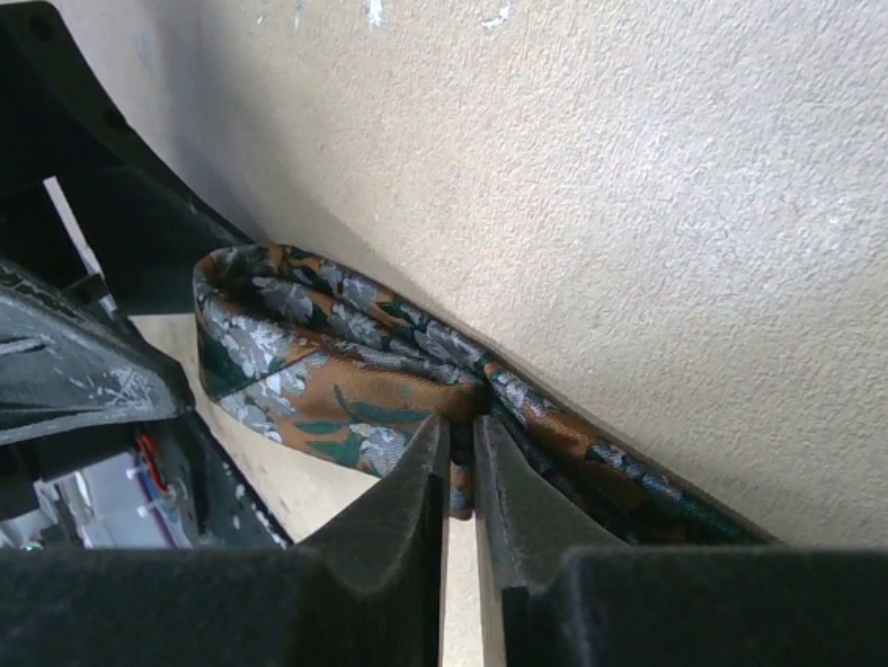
<question>In the approach direction, what's the distance between the fingertips and the fabric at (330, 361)?</question>
<answer>0.012 metres.</answer>
<question>If the jaws kept going straight ahead, would they pass within 0.013 metres of the fabric?</question>
<answer>No.</answer>
